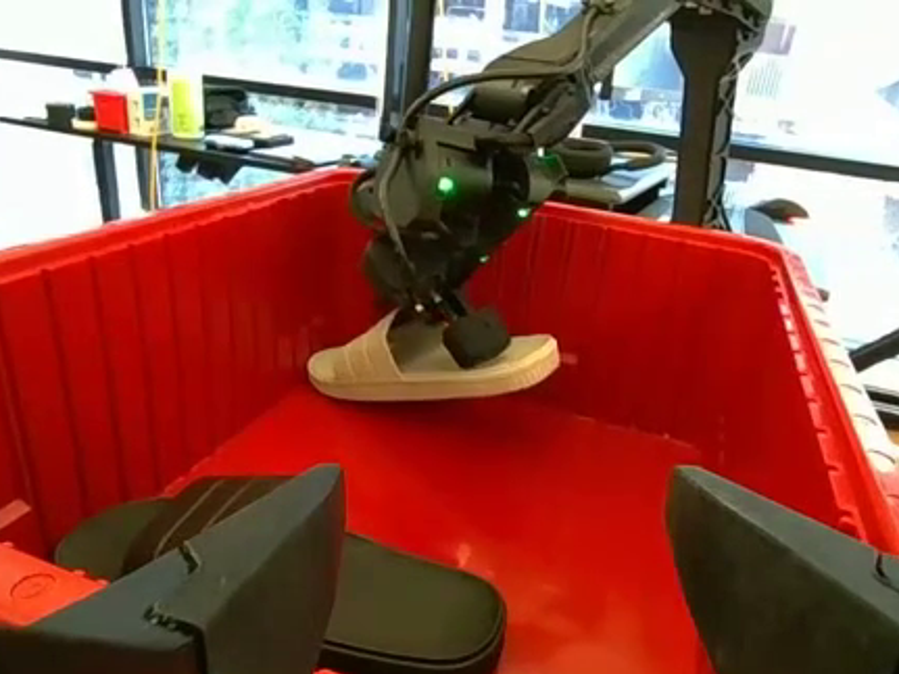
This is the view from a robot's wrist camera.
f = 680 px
Using the camera on the wrist, should the hand be nudged up or down to point right at the black slide at 414,637?
down
Estimate how much forward motion is left before the fingertips draw level with the black slide at 414,637. I need it in centimeters. Number only.
19.3
distance left right from fingers to the bin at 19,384? I need it in centimeters. Number only. Use signs: + is right.
-23.1
Give the along-axis distance from the fingertip plane to the bin. I need it in centimeters. Number only.
22.7
State the lateral offset of the black slide at 414,637 with respect to the gripper tips. I need it in centimeters. Number only. Positive means right.
-2.8
